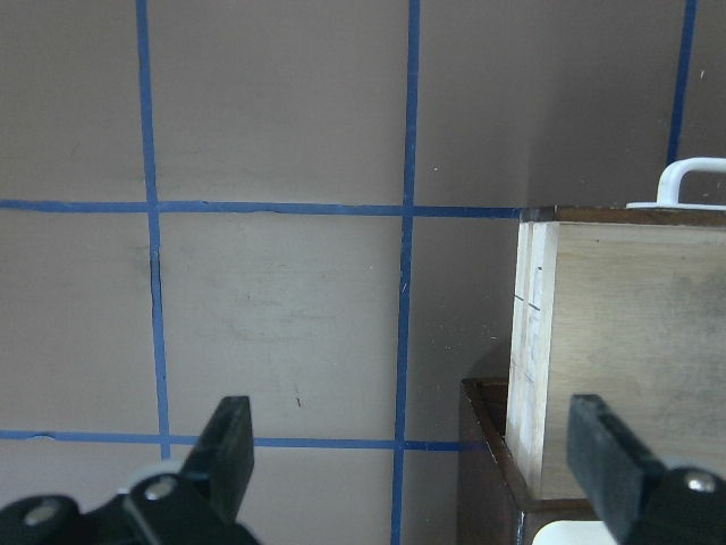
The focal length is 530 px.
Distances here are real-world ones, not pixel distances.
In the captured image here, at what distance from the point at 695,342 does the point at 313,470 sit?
0.364 meters

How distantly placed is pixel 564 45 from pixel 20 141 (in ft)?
1.632

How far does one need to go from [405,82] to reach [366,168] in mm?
83

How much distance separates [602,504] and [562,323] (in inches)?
9.58

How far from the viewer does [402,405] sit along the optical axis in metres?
0.525

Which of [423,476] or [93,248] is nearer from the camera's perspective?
[93,248]

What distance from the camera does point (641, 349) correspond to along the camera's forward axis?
0.366 m

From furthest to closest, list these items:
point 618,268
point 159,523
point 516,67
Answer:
point 516,67, point 618,268, point 159,523

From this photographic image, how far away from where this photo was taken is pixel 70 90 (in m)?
0.475

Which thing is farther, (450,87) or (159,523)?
(450,87)

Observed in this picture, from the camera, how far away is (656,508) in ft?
0.289

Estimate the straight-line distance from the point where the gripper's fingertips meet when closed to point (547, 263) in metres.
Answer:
0.216

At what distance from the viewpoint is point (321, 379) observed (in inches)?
20.49

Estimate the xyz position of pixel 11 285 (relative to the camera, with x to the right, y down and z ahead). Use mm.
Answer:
(-345, 14, 506)

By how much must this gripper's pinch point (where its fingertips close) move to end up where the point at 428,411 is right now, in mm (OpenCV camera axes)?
(44, 100, 367)

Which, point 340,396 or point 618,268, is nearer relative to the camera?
point 618,268

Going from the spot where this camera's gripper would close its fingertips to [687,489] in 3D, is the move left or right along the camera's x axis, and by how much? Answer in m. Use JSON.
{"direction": "right", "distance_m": 0.045}

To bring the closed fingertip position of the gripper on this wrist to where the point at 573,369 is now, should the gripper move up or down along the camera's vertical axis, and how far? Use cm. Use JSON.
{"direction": "down", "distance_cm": 2.8}

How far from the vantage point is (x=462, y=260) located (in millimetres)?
500

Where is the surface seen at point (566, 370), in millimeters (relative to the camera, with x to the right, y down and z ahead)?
(132, 67, 359)

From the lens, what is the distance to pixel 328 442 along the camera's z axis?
1.744 ft

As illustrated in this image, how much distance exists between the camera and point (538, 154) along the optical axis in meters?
0.483

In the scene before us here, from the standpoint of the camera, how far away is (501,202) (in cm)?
49.1

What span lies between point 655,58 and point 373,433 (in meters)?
0.434

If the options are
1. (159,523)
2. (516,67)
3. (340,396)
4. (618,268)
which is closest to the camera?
(159,523)

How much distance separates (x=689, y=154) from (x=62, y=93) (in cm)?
57.1

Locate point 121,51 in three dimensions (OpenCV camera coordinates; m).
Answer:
(-0.222, -0.195, 0.469)
